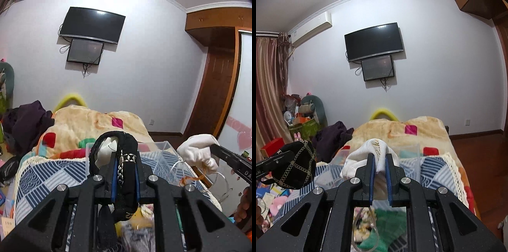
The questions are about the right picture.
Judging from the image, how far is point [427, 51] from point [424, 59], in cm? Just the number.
13.2

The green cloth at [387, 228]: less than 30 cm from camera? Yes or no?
yes

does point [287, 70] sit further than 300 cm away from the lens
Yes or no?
no

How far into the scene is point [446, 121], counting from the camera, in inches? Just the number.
58.9

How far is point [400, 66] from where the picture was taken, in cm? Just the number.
134.9

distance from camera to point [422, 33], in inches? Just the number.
44.4

